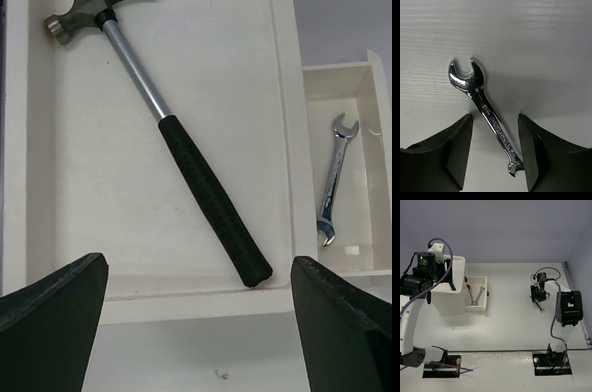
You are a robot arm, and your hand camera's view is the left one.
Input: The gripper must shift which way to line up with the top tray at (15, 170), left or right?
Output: Left
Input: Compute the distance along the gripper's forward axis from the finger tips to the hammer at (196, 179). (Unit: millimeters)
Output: 106 mm
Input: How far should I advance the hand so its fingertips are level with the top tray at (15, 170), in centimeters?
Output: 10.1 cm
